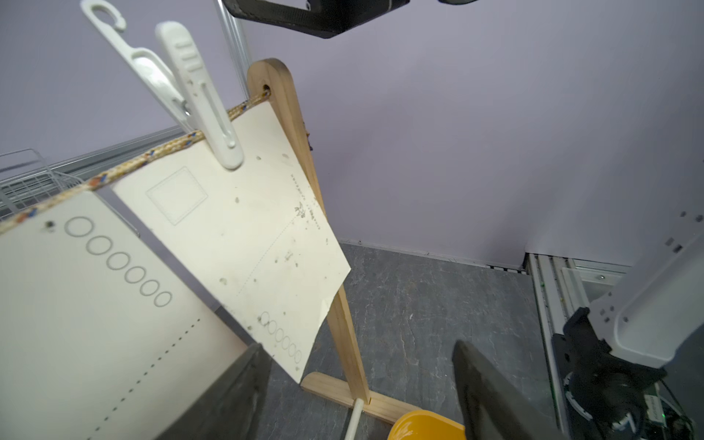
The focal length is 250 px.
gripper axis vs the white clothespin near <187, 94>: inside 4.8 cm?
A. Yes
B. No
B. No

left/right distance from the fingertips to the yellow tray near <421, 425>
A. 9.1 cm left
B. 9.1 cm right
B. 9.1 cm right

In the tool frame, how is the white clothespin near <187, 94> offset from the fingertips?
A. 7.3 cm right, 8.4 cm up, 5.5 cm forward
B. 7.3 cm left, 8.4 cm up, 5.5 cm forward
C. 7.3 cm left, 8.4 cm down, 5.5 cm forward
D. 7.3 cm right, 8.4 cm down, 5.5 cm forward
B. 7.3 cm left, 8.4 cm up, 5.5 cm forward

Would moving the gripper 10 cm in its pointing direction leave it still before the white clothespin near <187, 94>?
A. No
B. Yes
A. No

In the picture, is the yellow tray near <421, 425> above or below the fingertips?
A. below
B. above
A. below

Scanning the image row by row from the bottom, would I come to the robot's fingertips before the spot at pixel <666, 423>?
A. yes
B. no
B. no

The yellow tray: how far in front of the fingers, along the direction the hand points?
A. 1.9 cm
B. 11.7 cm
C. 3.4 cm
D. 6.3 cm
B. 11.7 cm

